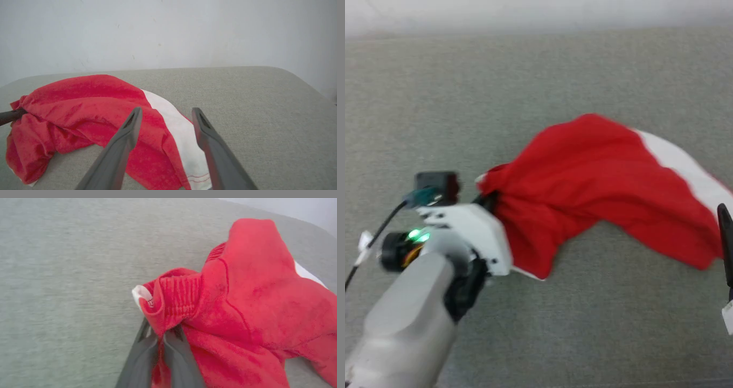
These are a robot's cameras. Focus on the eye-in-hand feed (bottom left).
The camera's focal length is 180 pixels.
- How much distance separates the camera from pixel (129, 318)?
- 0.139 meters
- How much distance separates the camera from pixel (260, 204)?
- 0.546 meters
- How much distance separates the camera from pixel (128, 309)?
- 0.143 meters
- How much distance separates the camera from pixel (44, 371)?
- 0.105 meters
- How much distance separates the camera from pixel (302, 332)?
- 0.141 meters
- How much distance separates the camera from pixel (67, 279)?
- 0.140 meters
